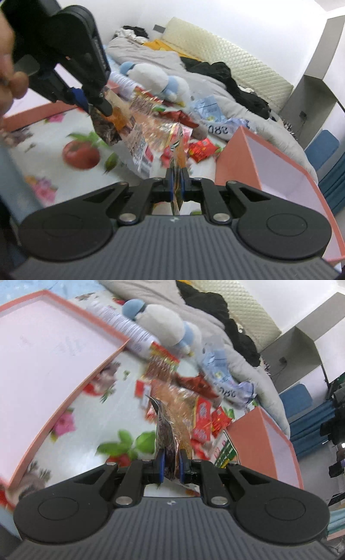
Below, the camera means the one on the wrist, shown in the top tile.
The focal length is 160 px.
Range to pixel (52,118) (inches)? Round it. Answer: 10 in
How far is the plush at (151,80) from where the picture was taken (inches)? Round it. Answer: 19 in
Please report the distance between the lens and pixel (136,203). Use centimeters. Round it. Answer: 7 cm
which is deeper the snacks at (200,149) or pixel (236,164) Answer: The snacks at (200,149)
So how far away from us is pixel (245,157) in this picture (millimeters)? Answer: 264 mm
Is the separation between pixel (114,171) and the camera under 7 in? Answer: No
